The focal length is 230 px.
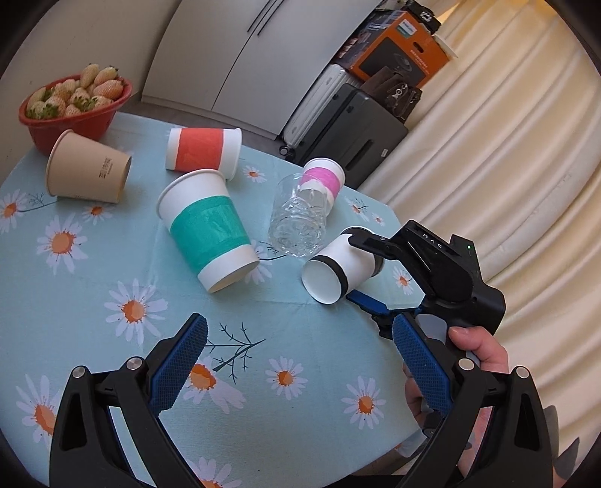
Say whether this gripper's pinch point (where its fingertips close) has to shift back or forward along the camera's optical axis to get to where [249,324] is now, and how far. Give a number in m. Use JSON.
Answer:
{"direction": "forward", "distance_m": 0.073}

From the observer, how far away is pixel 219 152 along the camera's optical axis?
9.82 inches

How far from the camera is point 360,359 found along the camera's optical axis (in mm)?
246

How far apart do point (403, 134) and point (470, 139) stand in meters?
0.387

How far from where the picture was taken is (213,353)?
167 millimetres

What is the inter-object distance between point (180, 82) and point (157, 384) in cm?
156.9

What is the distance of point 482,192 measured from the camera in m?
0.742

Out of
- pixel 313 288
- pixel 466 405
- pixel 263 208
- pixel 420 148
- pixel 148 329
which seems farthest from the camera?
pixel 420 148

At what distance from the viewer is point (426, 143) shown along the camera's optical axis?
0.988 metres

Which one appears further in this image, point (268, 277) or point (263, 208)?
point (263, 208)

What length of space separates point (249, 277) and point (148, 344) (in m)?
0.123

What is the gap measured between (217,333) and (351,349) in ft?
0.504

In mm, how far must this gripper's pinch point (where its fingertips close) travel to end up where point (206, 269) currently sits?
87

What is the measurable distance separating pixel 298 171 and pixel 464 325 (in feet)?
1.262

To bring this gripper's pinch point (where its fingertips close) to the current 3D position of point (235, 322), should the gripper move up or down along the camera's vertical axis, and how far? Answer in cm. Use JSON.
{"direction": "down", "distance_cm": 3.0}

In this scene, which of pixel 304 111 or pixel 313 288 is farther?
pixel 304 111

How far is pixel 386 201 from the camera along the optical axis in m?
1.190

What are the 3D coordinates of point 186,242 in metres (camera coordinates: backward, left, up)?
(-0.172, 0.093, 0.007)

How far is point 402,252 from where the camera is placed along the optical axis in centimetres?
20.4

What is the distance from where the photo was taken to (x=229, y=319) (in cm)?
19.6

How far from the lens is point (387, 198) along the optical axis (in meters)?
1.190

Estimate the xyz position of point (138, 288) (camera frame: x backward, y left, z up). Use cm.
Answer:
(-16.0, 13.8, -3.2)

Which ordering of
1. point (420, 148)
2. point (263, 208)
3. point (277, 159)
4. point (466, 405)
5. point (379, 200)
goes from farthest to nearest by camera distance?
point (379, 200)
point (420, 148)
point (277, 159)
point (263, 208)
point (466, 405)

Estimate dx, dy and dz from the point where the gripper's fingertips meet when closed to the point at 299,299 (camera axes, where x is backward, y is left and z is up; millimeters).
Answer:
(-124, 2, -19)

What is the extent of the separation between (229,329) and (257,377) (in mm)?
49

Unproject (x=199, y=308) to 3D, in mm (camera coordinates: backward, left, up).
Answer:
(-185, 90, -50)
